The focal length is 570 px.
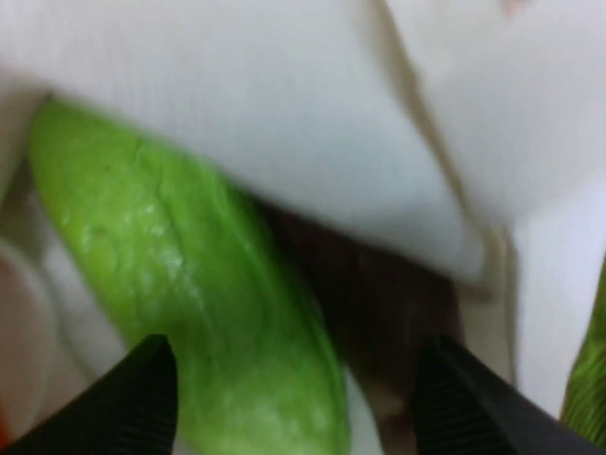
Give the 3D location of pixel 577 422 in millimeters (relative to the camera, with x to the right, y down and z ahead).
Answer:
(102, 72, 214)

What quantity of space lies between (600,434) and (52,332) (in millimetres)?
197

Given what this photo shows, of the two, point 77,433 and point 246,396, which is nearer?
point 77,433

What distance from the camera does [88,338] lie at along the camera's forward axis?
0.15 metres

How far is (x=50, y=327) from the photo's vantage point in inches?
5.94

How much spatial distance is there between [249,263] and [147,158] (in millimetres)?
32

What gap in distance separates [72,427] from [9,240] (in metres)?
0.09

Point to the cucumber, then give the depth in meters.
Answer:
[185, 265], 0.123 meters

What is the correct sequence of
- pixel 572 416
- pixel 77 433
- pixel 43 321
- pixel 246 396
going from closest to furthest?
pixel 77 433, pixel 246 396, pixel 43 321, pixel 572 416

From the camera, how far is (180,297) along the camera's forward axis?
0.405 ft

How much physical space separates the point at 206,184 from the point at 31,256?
59 mm

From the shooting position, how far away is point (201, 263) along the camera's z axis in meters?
0.12

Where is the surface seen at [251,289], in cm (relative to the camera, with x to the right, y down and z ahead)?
(-1.1, 1.4, 12.5)

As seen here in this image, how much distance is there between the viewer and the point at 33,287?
0.15m

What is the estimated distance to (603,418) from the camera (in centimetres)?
21.8

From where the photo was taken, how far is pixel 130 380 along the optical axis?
9.2cm

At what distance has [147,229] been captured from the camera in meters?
0.12

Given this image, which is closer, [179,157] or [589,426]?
[179,157]
